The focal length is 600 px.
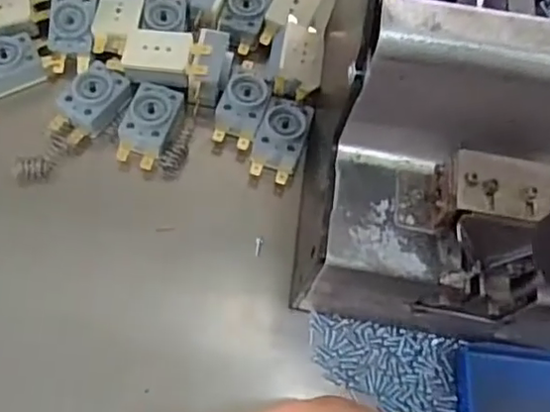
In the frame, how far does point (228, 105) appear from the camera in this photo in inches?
13.31

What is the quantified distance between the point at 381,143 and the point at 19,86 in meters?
0.218

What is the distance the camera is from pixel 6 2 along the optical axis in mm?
346

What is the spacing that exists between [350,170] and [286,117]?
0.293ft

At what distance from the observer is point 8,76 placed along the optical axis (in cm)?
33.7

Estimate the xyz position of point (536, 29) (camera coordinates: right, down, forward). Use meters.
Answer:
(0.089, -0.061, 0.216)

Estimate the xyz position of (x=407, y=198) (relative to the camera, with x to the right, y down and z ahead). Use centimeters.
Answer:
(5.3, -0.4, 25.5)

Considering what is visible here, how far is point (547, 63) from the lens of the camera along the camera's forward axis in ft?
0.688

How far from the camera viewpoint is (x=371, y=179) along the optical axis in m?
0.259

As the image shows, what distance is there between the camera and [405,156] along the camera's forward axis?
10.41 inches

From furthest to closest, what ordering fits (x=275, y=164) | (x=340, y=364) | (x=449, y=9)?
(x=275, y=164) → (x=340, y=364) → (x=449, y=9)

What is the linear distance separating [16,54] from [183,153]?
11.5 cm

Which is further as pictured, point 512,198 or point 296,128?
point 296,128

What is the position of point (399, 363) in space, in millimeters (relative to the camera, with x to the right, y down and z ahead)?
(59, 76, 307)

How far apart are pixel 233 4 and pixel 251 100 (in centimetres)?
7.2

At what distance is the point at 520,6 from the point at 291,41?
13.6 cm

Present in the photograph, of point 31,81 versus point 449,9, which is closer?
point 449,9

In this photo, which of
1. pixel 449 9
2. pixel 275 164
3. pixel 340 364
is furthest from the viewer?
pixel 275 164

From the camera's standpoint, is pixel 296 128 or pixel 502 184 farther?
pixel 296 128

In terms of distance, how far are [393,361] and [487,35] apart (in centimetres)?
16.5

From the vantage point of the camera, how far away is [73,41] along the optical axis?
1.127ft

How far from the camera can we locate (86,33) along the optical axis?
0.344 m

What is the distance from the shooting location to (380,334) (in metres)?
0.311
